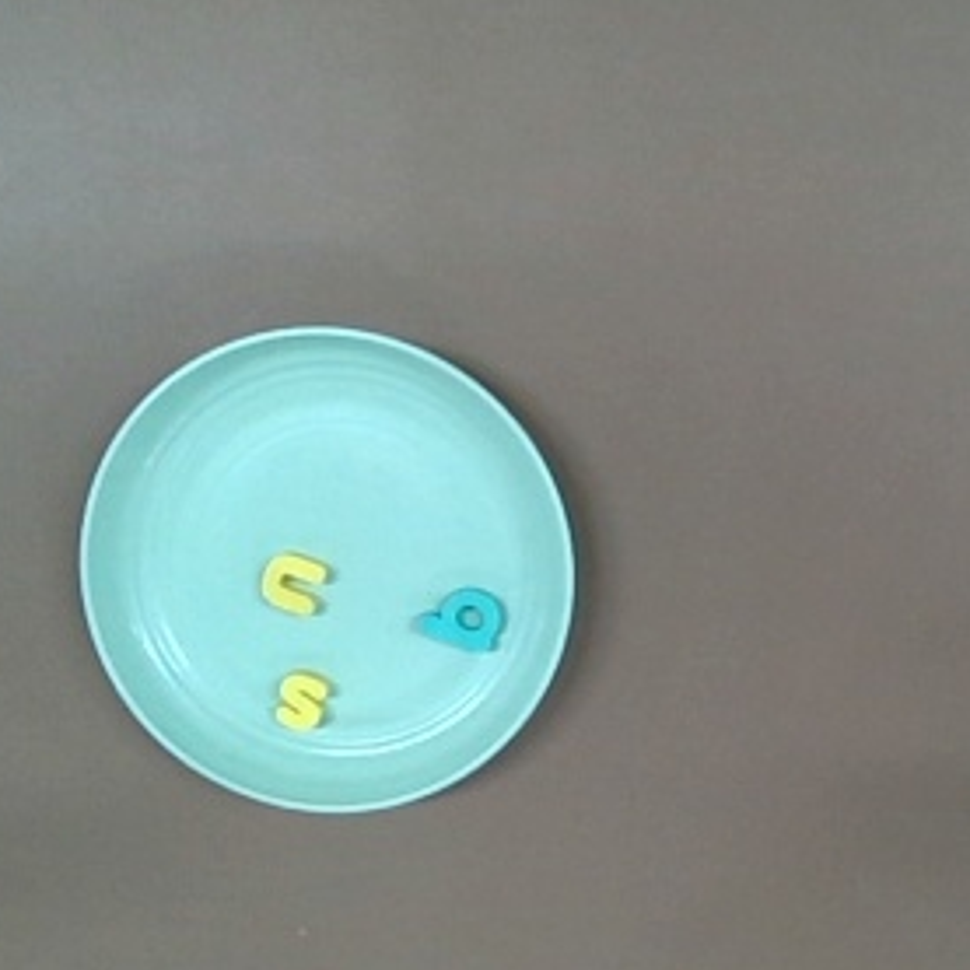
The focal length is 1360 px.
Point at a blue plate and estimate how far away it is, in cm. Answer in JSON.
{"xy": [344, 677], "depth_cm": 57.2}
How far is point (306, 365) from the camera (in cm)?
54.3
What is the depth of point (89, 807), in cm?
58.8
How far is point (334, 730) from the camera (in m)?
0.574
